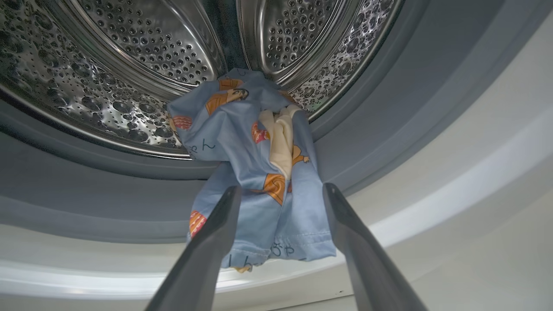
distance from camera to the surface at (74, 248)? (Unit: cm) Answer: About 15.7 cm
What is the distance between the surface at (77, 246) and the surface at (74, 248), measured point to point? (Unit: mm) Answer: About 3 mm
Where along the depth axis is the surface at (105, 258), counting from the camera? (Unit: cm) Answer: About 16.7 cm
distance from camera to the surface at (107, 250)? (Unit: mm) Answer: About 167 mm
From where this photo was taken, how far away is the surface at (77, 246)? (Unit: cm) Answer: About 15.7 cm
